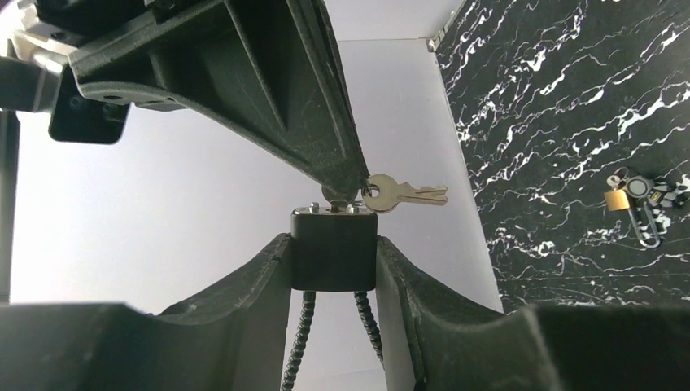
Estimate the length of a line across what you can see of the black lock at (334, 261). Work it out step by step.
Physical span ≈ 3.0 cm
Edges: (334, 212), (334, 291)
Apparent span = 291 - 212 = 79 px
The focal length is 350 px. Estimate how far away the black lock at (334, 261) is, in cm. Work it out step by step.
Distance = focal length · physical span / apparent span = 350 · 3.0 / 79 = 13.3 cm
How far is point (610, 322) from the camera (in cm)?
3.3
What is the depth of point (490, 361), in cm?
4.2
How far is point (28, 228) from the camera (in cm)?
69.0
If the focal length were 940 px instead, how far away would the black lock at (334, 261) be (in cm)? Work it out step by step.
Distance = focal length · physical span / apparent span = 940 · 3.0 / 79 = 35.7 cm
